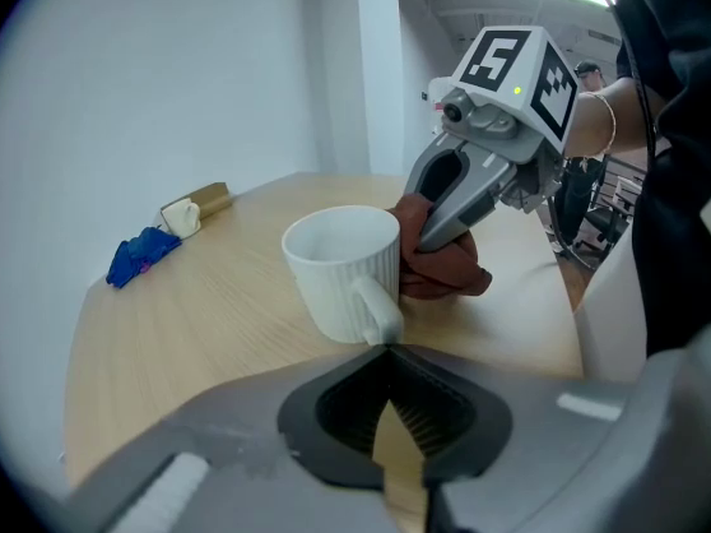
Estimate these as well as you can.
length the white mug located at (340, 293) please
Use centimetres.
I'd put the white mug located at (340, 293) at 12.1 centimetres.
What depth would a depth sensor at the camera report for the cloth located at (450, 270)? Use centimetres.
It's roughly 15.0 centimetres from the lens.
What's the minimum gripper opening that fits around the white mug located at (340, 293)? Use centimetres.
Somewhere near 7.5 centimetres.
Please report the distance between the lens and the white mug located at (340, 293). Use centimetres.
12.8 centimetres, roughly.
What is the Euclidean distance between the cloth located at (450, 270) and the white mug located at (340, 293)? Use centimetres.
Around 8.8 centimetres, point to point.
